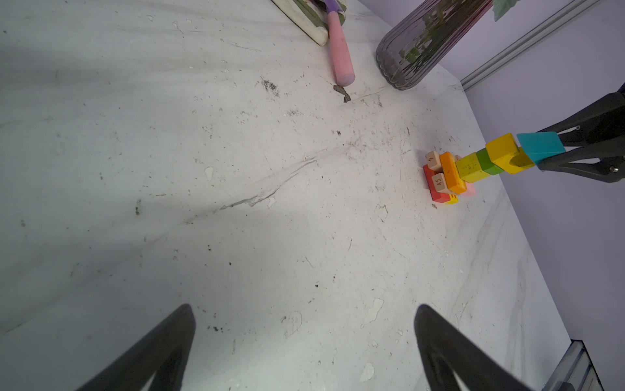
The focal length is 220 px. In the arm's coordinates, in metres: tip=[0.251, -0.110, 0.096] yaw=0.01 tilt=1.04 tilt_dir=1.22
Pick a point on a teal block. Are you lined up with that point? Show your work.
Teal block: at (540, 146)
Going straight down, the gripper lands at: (245, 317)
Offset right in the picture: about 0.302 m
Offset up in the picture: about 0.170 m
Picture right, in the arm's axes = (cos(yaw), sin(yaw)) = (cos(0.01), sin(0.01)) = (1.000, 0.010)
Picture up, in the arm's axes = (-sin(yaw), cos(yaw)) = (-0.010, 1.000)
Move = offset right * picture right + offset up * picture up = 0.302 * (1.000, 0.010) + 0.170 * (-0.010, 1.000) = (0.300, 0.173) m
New position = tip + move = (0.251, -0.110) + (0.300, 0.173) = (0.551, 0.063) m
Length of the move = sqrt(0.300^2 + 0.173^2) = 0.346 m
Lined up (within 0.02 m)? 0.346 >= 0.02, so no
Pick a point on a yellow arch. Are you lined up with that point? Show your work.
Yellow arch: at (505, 157)
Going straight down, the gripper lands at: (245, 317)
Offset right in the picture: about 0.291 m
Offset up in the picture: about 0.169 m
Picture right, in the arm's axes = (cos(yaw), sin(yaw)) = (cos(0.01), sin(0.01)) = (1.000, 0.010)
Picture up, in the arm's axes = (-sin(yaw), cos(yaw)) = (-0.010, 1.000)
Move = offset right * picture right + offset up * picture up = 0.291 * (1.000, 0.010) + 0.169 * (-0.010, 1.000) = (0.289, 0.172) m
New position = tip + move = (0.251, -0.110) + (0.289, 0.172) = (0.540, 0.062) m
Length of the move = sqrt(0.289^2 + 0.172^2) = 0.336 m
Lined up (within 0.02 m)? 0.336 >= 0.02, so no
